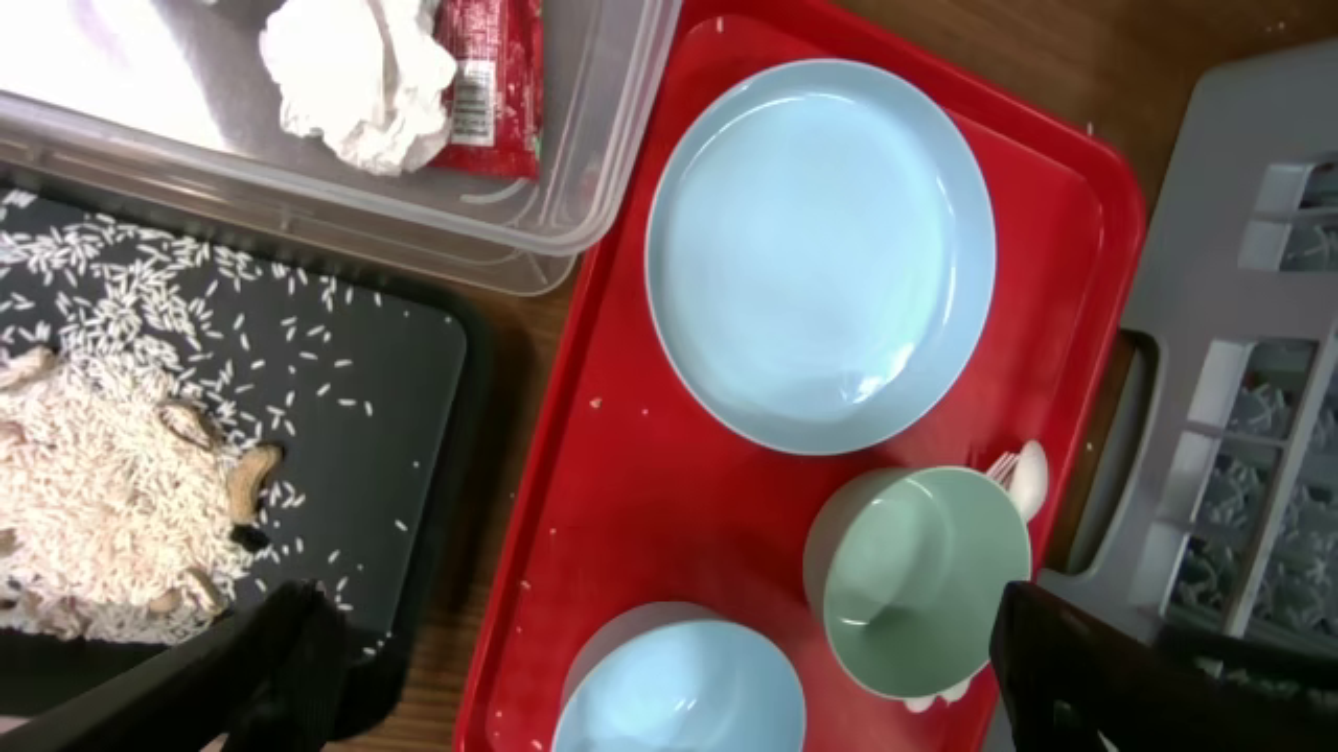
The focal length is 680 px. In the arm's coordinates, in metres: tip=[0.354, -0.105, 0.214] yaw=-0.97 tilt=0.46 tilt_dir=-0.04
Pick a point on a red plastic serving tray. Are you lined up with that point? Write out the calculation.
Red plastic serving tray: at (665, 510)
Spot straight below the gripper: (528, 404)
Error right in the picture ~ 0.067 m
Error up in the picture ~ -0.054 m
Picture right, in the arm's axes = (cos(yaw), sin(yaw)) = (cos(-0.97), sin(-0.97)) = (0.565, -0.825)
Picture up, in the arm's axes = (-sin(yaw), cos(yaw)) = (0.825, 0.565)
Move = error right * picture right + error up * picture up = 0.067 * (0.565, -0.825) + (-0.054) * (0.825, 0.565) = (-0.007, -0.086) m
Goal = tip + move = (0.354, -0.105) + (-0.007, -0.086) = (0.347, -0.191) m
Length of the move = sqrt((-0.007)**2 + (-0.086)**2) = 0.086 m
Lined up (within 0.02 m)? 0.086 >= 0.02, so no
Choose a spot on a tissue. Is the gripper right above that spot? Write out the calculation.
Tissue: at (360, 65)
Spot straight below the gripper: (528, 404)
Error right in the picture ~ -0.063 m
Error up in the picture ~ 0.134 m
Picture right, in the arm's axes = (cos(yaw), sin(yaw)) = (cos(-0.97), sin(-0.97)) = (0.565, -0.825)
Picture up, in the arm's axes = (-sin(yaw), cos(yaw)) = (0.825, 0.565)
Move = error right * picture right + error up * picture up = -0.063 * (0.565, -0.825) + 0.134 * (0.825, 0.565) = (0.075, 0.128) m
Goal = tip + move = (0.354, -0.105) + (0.075, 0.128) = (0.429, 0.023) m
Length of the move = sqrt(0.075**2 + 0.128**2) = 0.148 m
Lined up (within 0.02 m)? 0.148 >= 0.02, so no
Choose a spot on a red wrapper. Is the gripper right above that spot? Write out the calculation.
Red wrapper: at (490, 30)
Spot straight below the gripper: (528, 404)
Error right in the picture ~ -0.016 m
Error up in the picture ~ 0.155 m
Picture right, in the arm's axes = (cos(yaw), sin(yaw)) = (cos(-0.97), sin(-0.97)) = (0.565, -0.825)
Picture up, in the arm's axes = (-sin(yaw), cos(yaw)) = (0.825, 0.565)
Move = error right * picture right + error up * picture up = -0.016 * (0.565, -0.825) + 0.155 * (0.825, 0.565) = (0.119, 0.101) m
Goal = tip + move = (0.354, -0.105) + (0.119, 0.101) = (0.473, -0.004) m
Length of the move = sqrt(0.119**2 + 0.101**2) = 0.156 m
Lined up (within 0.02 m)? 0.156 >= 0.02, so no
